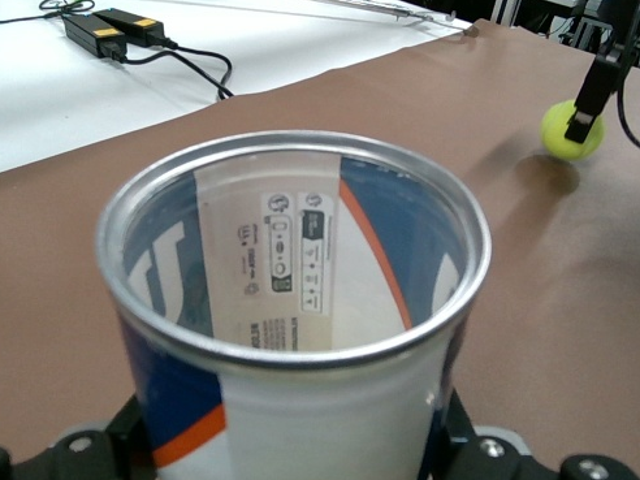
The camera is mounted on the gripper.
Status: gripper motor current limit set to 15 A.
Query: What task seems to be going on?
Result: You seem to be holding an open container while another gripper handles a tennis ball, perhaps to put it inside.
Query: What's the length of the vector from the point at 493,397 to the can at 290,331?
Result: about 7.7 in
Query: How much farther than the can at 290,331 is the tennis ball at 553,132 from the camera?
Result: about 15.6 in
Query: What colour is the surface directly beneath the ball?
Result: Brown
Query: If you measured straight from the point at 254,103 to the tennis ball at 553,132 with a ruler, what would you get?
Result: about 14.2 in
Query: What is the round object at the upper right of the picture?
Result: A tennis ball
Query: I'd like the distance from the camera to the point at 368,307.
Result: about 6.6 in
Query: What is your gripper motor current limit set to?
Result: My gripper motor current limit is set to 15 A.
